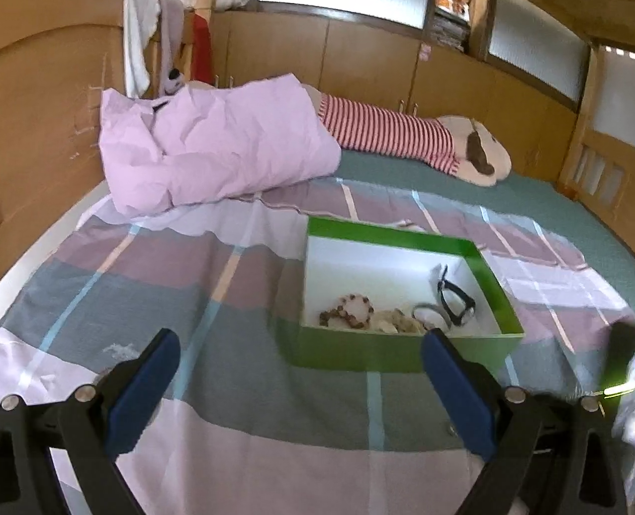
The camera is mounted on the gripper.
**Question:** In this picture, how far from the camera is the green box located at (x=399, y=354)? Report lengths in millimetres. No need to be exact.
**Answer:** approx. 303 millimeters

**Question:** Is point (x=456, y=244) more distant from the camera than 1100 millimeters?
**Answer:** no

**Question:** In three-dimensional space, how far apart are point (x=230, y=387) and the green box located at (x=399, y=354)? Report lengths in millimetres. No need to be exact.
**Answer:** approx. 176 millimeters

**Question:** Tell me the distance from the camera to point (x=249, y=418). Report lengths in millimetres. No need to be exact.
**Answer:** approx. 257 millimeters

